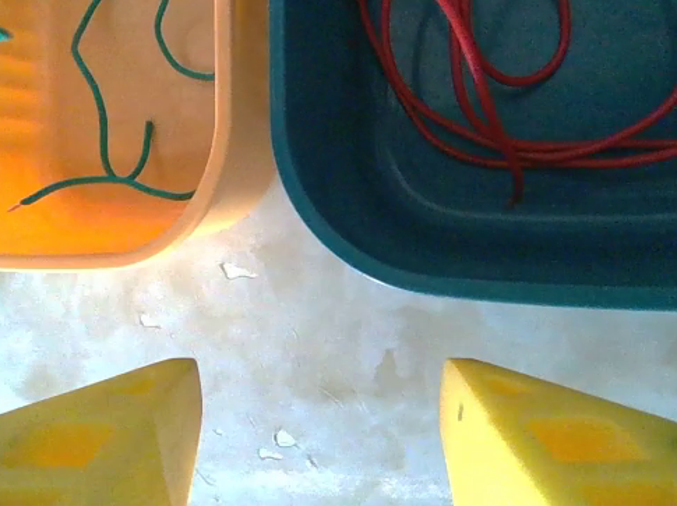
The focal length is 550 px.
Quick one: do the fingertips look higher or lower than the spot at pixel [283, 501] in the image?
higher

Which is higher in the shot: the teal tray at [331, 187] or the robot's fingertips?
the teal tray at [331, 187]

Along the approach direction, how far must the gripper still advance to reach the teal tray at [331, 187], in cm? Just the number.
9

